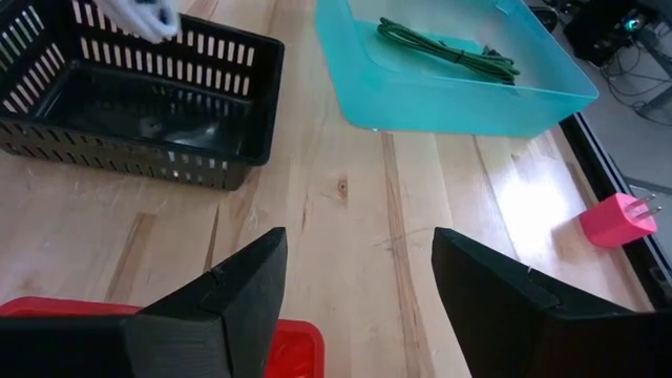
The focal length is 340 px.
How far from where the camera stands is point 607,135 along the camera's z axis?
2291mm

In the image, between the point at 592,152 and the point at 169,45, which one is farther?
the point at 592,152

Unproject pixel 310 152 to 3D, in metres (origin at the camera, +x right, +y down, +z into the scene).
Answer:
(-0.018, -0.027, 0.265)

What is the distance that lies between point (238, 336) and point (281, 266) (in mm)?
29

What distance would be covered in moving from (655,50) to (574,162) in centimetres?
335.5

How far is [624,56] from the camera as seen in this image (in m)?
2.82

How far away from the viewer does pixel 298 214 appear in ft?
0.76

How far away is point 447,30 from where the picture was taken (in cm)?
45.0

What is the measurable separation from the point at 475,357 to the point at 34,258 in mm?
206

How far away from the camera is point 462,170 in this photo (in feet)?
1.01

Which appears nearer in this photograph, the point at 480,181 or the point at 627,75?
the point at 480,181

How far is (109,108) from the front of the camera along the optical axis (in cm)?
23.2

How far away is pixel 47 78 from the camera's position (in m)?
0.22

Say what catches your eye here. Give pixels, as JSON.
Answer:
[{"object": "dark green cable", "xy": [445, 50]}]

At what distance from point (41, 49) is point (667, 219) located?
275.3cm

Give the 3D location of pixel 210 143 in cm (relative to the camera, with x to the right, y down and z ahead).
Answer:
(-8.6, -3.1, 24.0)

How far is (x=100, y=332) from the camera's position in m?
0.04

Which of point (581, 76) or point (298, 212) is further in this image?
point (581, 76)
